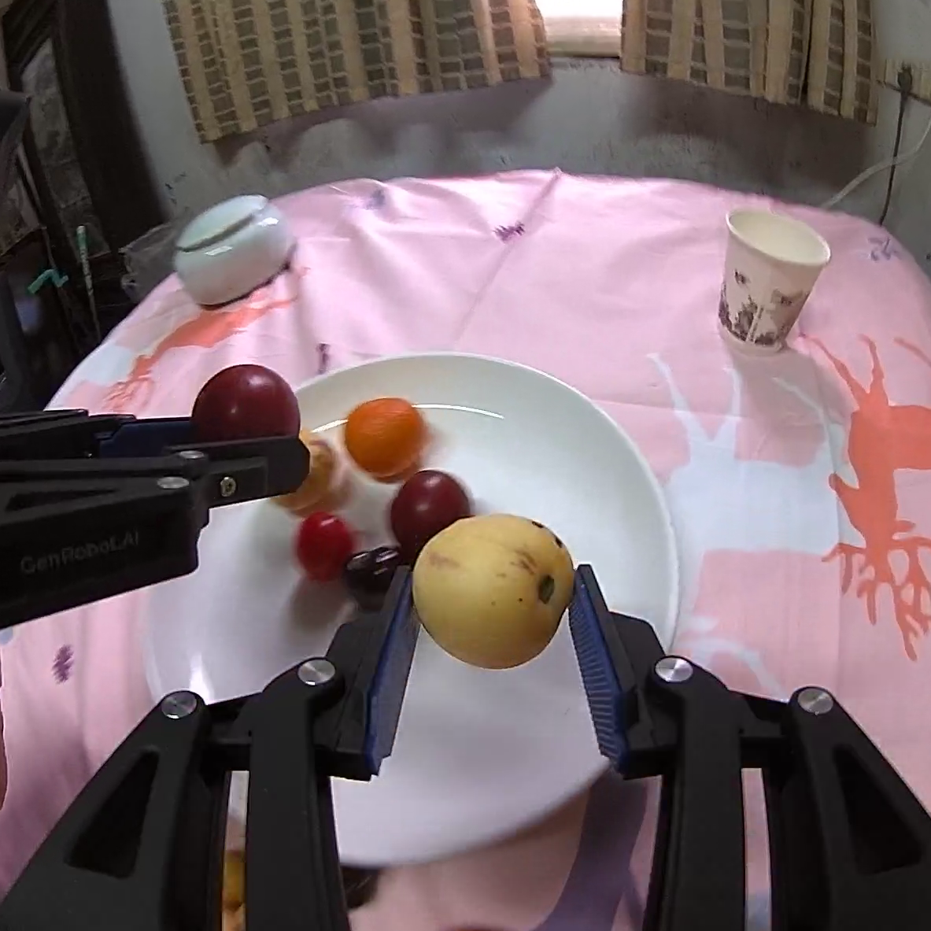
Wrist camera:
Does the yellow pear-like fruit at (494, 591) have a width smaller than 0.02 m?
no

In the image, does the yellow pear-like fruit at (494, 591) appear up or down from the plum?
down

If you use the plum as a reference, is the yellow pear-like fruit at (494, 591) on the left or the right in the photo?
right

